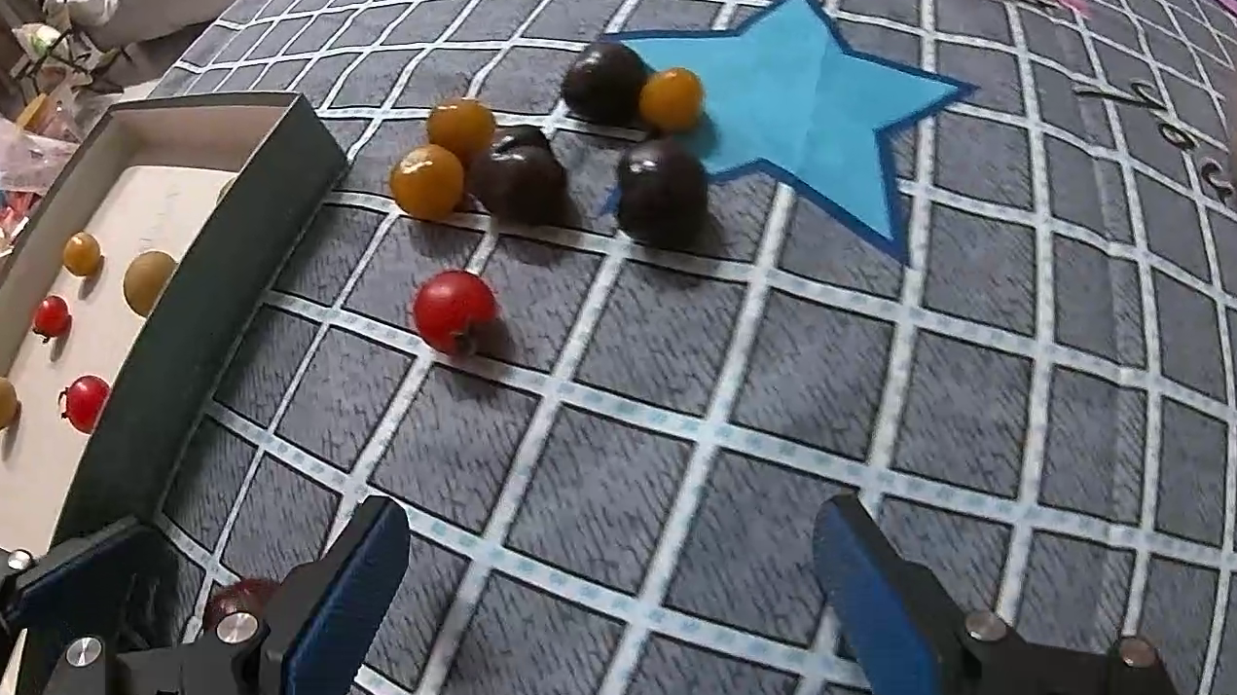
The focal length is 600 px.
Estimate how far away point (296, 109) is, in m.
0.17
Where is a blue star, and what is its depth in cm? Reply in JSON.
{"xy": [804, 110], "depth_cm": 17.0}
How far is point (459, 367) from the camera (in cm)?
15.2
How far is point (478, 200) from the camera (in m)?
0.16
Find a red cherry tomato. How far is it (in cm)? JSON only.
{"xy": [453, 303], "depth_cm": 14.1}
